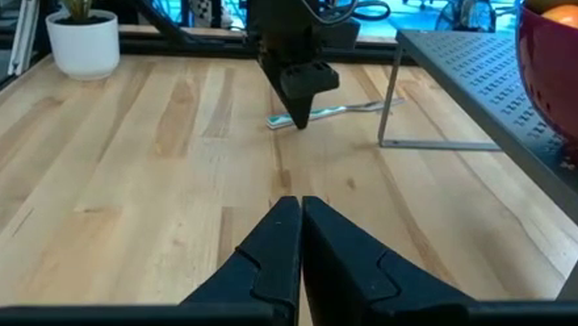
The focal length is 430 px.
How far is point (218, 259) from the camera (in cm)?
33.4
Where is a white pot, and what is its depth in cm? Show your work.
Position in the image: (84, 44)
Endpoints: (51, 46), (118, 43)
Span in pixels = √((118 − 51)² + (46 − 43)²) = 67 px
Physical span ≈ 8.9 cm
Distance from the camera = focal length × physical span ÷ span in pixels = 430 × 8.9 ÷ 67 = 57.1 cm
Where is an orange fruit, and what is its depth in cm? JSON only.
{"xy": [573, 16], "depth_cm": 19.0}
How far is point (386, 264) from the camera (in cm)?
6.9
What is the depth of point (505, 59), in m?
0.37
